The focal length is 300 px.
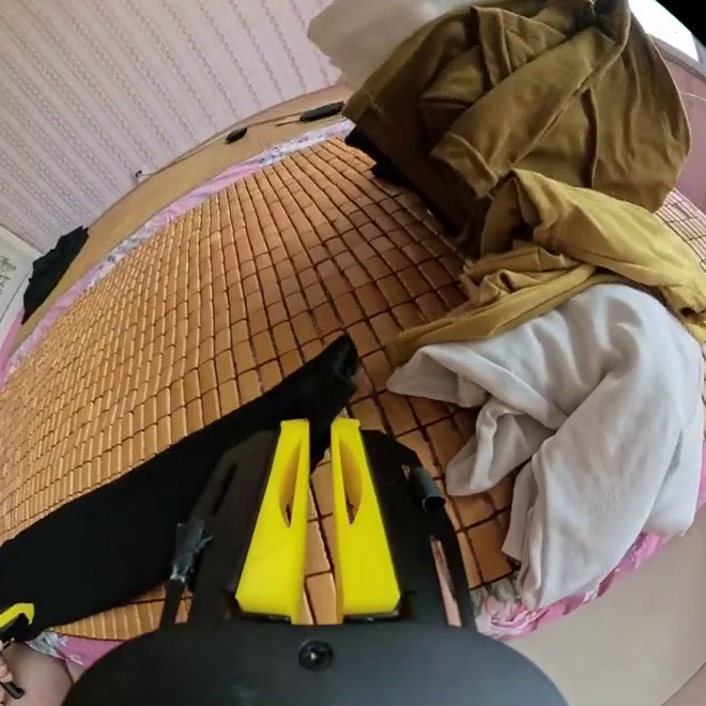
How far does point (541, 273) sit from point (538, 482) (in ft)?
0.484

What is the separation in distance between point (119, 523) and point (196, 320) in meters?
0.326

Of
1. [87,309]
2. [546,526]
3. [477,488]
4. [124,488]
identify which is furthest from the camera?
[87,309]

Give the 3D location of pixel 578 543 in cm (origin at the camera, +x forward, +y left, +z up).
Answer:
(13.9, -15.0, -11.0)

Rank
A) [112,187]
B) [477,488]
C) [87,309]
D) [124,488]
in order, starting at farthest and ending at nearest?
[112,187], [87,309], [124,488], [477,488]

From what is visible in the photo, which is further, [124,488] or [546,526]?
[124,488]

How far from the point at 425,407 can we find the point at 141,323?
0.544 meters

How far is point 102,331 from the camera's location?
0.561 meters

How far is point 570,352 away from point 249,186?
781 mm

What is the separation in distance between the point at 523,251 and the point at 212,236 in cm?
59.9

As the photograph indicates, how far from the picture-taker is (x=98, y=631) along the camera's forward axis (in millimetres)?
189

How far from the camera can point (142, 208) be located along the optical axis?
3.313 ft

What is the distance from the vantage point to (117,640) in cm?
18.5

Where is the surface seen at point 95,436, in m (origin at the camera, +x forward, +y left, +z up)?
(0.381, 0.437, -0.121)

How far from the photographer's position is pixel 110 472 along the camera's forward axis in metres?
0.333

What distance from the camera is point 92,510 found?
287mm

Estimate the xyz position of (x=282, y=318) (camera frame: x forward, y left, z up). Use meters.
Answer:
(0.384, 0.088, 0.046)

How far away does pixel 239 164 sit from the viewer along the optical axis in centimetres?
86.6

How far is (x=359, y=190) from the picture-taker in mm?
532

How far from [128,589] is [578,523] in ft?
1.485

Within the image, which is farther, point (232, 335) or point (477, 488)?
point (232, 335)

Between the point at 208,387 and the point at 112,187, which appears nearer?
the point at 208,387

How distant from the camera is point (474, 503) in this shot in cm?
22.0
